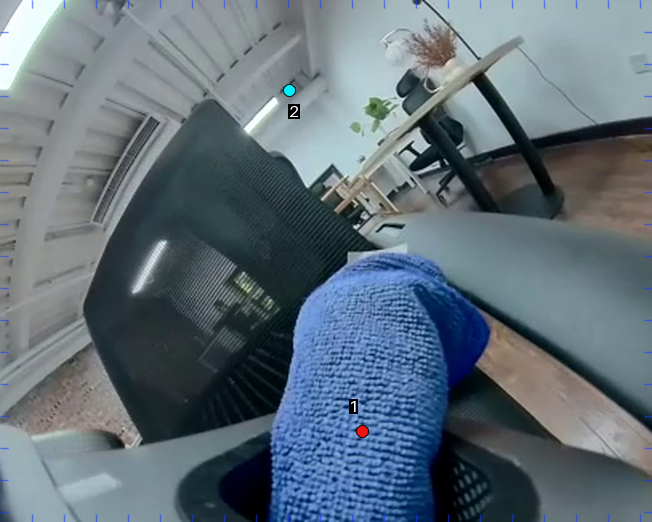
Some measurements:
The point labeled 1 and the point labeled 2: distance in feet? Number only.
17.2
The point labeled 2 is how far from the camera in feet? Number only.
13.5
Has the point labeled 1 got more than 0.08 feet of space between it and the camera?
Yes.
